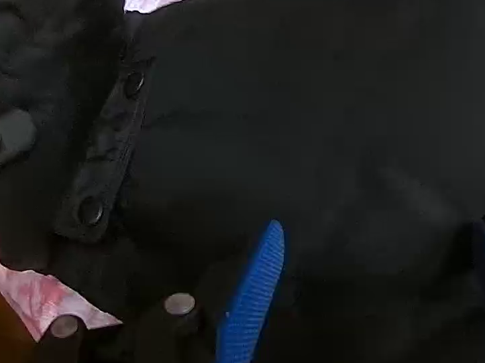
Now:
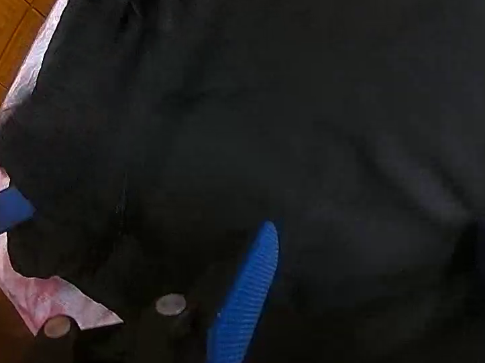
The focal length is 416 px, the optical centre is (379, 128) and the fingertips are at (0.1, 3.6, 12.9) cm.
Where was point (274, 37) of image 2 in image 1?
[286, 59]
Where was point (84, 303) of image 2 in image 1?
[88, 308]
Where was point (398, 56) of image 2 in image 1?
[405, 80]
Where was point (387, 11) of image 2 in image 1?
[394, 36]
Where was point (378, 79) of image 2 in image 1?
[385, 101]
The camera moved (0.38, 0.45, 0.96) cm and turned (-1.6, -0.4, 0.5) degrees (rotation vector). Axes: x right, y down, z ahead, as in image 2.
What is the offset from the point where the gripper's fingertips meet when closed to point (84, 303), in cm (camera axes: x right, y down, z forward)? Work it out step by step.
Match in image 1: (88, 308)
Lens distortion: too large to triangulate
Estimated depth ≈ 22.0 cm
Right of the camera ≈ -21.0 cm
Down from the camera ≈ 12.5 cm
From the fingertips = (right, down, depth) - fingertips = (-21.0, 12.5, 22.0) - (0.1, 3.6, 12.9) = (-21.1, 8.9, 9.1) cm
Would closing now pinch that exact spot? no
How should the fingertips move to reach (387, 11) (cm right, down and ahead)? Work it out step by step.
Match in image 1: (394, 36)
Lens distortion: too large to triangulate
Estimated depth ≈ 15.2 cm
Right of the camera = (x - centre x) · depth / focal length = (387 - 379) · 15.2 / 416 = 0.3 cm
Down from the camera = (y - centre y) · depth / focal length = (11 - 128) · 15.2 / 416 = -4.3 cm
From the fingertips = (right, down, depth) - fingertips = (0.3, -4.3, 15.2) - (0.1, 3.6, 12.9) = (0.2, -7.9, 2.3) cm
Would closing now pinch that exact spot? no
